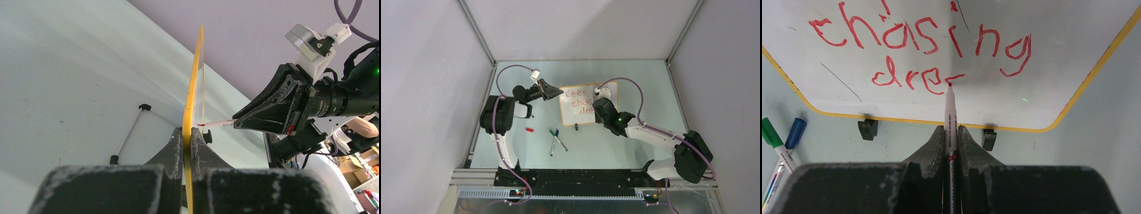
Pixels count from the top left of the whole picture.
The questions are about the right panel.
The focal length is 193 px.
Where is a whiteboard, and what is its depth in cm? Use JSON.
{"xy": [1039, 53], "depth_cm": 15.9}
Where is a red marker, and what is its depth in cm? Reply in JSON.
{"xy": [950, 111], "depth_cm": 15.4}
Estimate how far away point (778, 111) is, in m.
0.264
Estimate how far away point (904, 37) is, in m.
0.155
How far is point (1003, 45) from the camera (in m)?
0.155
